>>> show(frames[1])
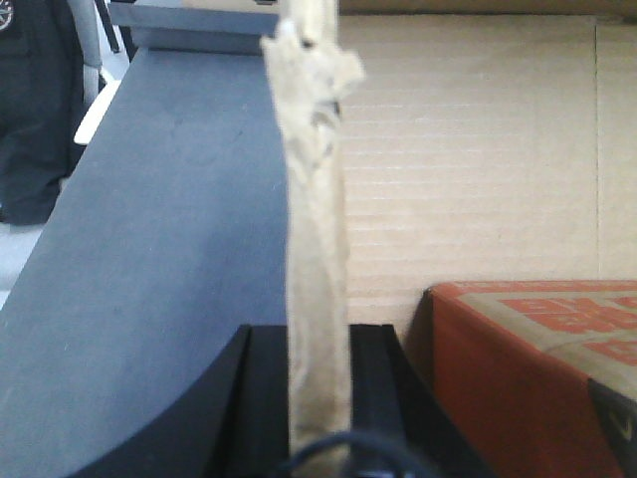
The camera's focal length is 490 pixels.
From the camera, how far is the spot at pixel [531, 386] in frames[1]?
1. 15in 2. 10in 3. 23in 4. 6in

4

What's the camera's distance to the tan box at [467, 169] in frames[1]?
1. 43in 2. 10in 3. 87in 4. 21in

2

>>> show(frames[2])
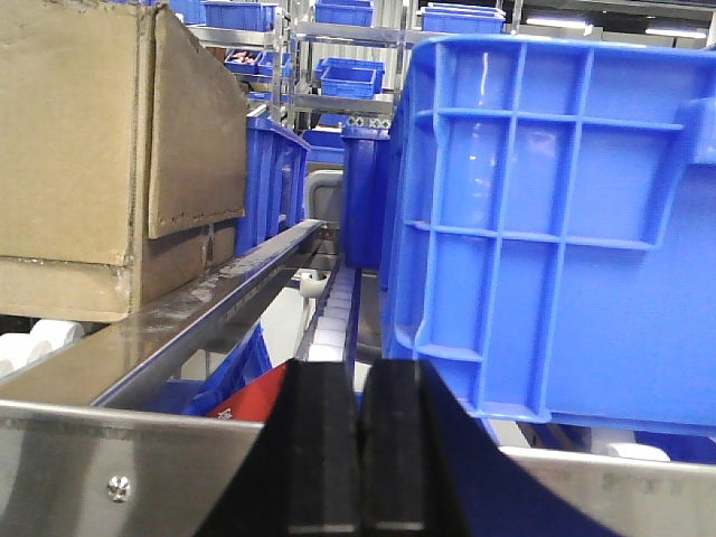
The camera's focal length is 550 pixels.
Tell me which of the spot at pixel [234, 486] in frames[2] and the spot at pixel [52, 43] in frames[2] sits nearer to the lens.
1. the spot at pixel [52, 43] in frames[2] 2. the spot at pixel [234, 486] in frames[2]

2

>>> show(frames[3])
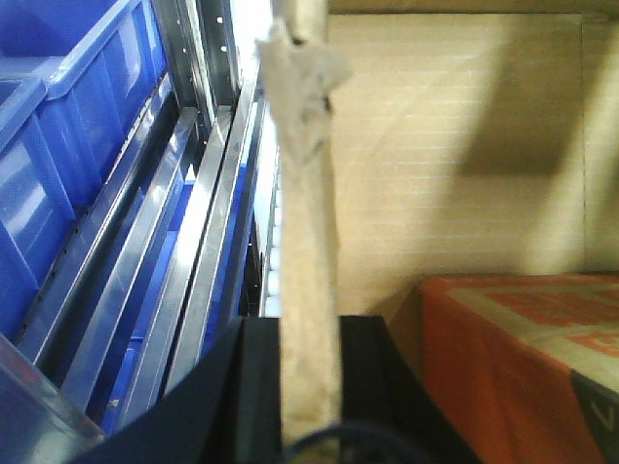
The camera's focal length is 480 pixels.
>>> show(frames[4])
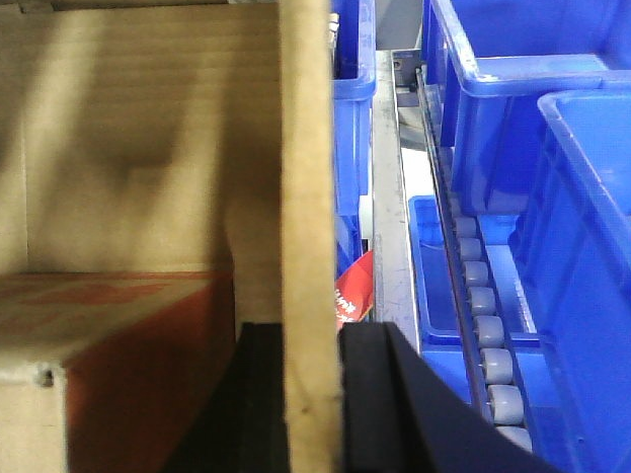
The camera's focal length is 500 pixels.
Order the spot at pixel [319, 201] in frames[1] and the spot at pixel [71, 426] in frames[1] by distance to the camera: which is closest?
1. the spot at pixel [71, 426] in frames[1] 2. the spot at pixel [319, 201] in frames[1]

2

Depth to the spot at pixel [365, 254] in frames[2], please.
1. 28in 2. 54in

1

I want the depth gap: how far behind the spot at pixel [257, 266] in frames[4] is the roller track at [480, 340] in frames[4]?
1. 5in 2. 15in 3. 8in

3

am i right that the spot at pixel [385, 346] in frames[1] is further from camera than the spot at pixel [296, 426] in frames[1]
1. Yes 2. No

1

